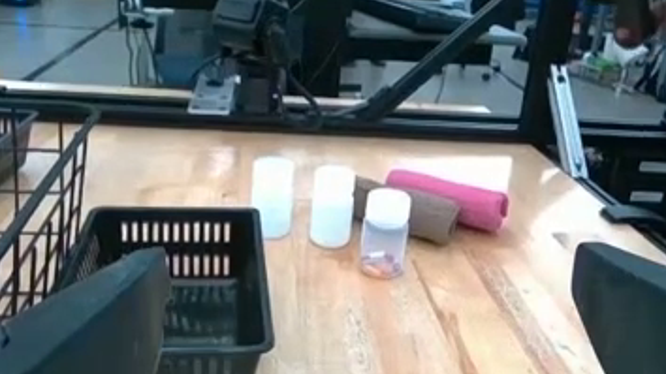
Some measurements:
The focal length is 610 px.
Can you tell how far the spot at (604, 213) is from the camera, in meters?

It's 0.61 meters away.

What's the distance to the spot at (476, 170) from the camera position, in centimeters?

Around 69 centimeters.

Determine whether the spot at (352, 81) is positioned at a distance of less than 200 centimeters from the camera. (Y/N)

Y

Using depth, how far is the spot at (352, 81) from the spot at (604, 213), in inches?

Around 26 inches.

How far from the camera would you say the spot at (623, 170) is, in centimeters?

Looks like 82 centimeters.

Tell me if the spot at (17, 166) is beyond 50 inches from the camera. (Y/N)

N

